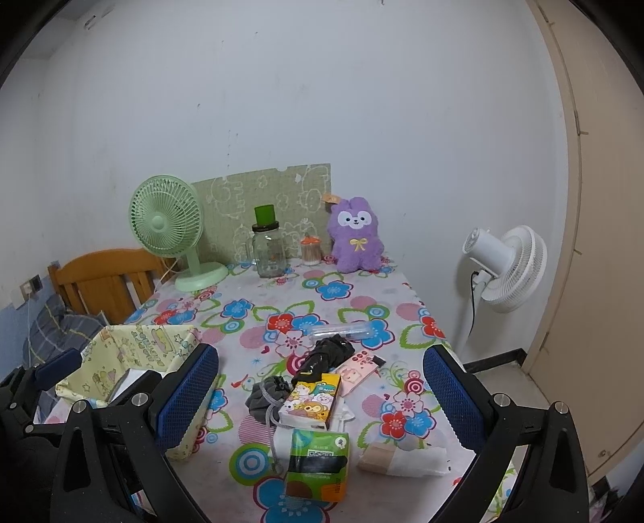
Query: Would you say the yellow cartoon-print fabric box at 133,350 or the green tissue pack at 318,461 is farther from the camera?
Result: the yellow cartoon-print fabric box
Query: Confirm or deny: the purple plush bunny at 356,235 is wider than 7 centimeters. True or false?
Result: true
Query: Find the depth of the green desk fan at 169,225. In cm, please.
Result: 50.8 centimeters
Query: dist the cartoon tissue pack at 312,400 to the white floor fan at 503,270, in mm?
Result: 685 millimeters
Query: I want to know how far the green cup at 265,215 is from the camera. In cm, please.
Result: 60.8 centimeters
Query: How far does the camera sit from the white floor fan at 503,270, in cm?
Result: 60.0 centimeters
